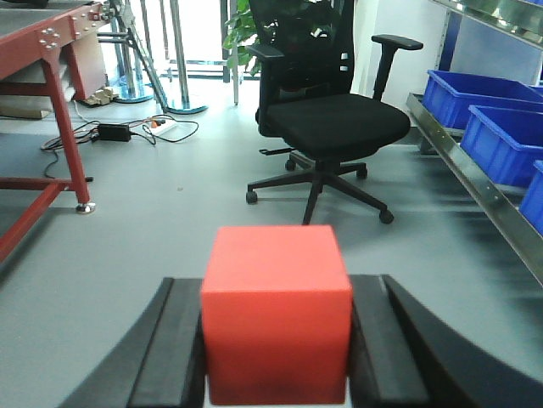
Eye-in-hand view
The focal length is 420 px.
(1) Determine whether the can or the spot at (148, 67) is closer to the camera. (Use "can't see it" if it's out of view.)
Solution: can't see it
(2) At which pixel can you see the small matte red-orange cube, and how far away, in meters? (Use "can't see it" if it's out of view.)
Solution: (277, 310), 0.1 metres
